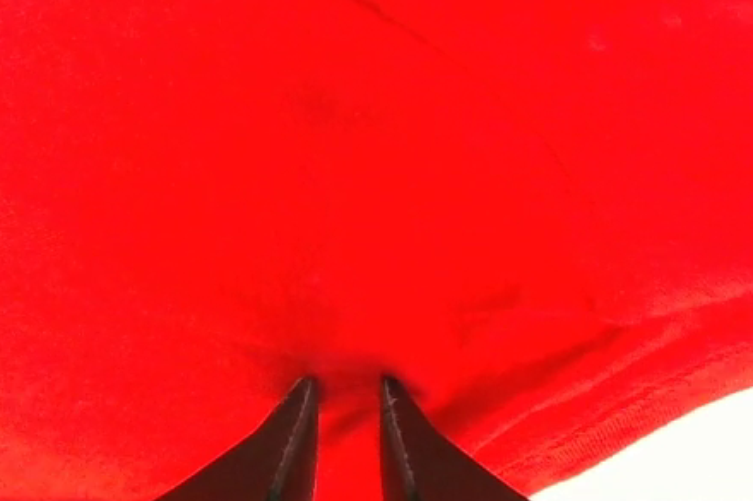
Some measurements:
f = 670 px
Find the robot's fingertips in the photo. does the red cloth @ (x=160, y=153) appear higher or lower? Higher
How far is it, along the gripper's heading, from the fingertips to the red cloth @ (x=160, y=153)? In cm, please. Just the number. 1.4
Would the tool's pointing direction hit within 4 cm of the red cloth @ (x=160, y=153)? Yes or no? No
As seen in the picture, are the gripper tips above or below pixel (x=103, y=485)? Above
